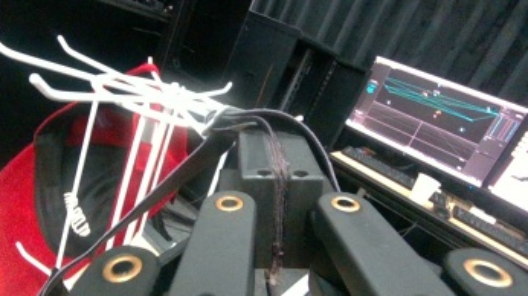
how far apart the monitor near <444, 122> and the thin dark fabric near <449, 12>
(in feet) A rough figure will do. 2 ft
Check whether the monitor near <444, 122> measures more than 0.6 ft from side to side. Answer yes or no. yes
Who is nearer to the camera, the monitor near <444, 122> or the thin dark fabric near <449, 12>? the monitor
